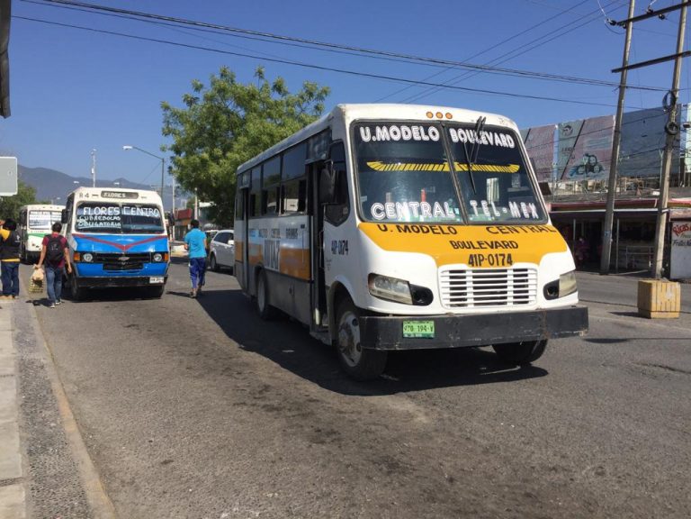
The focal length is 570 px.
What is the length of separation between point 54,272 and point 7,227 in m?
1.78

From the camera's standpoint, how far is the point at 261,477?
3848 mm

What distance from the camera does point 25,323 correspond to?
9.67 m

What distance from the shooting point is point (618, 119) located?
2286 cm

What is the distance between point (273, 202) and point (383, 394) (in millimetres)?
4557

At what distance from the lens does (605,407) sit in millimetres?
5172

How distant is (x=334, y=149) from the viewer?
634 centimetres

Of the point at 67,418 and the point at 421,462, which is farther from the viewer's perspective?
the point at 67,418

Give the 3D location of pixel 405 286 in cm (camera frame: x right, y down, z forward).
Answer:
(56, 26, 528)

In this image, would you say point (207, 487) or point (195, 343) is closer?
point (207, 487)

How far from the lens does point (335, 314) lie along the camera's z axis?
6.34 metres

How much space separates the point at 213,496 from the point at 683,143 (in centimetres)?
3657

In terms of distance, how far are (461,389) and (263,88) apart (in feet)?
79.4

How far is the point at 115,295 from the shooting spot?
13695 mm

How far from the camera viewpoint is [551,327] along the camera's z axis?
5621mm

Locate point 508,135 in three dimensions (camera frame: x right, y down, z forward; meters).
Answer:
(1.91, -1.45, 6.63)

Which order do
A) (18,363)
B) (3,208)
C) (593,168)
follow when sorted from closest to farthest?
1. (18,363)
2. (593,168)
3. (3,208)

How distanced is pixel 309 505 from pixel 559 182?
33.5m

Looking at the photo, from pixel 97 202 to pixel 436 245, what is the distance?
1001 cm

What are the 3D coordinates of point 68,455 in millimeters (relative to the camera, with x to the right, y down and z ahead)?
(-2069, 1463, 4234)

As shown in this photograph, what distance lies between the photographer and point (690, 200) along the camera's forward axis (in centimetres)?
2391

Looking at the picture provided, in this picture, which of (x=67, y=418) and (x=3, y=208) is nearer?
(x=67, y=418)

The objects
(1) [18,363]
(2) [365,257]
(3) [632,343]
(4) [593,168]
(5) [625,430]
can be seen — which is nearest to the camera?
(5) [625,430]
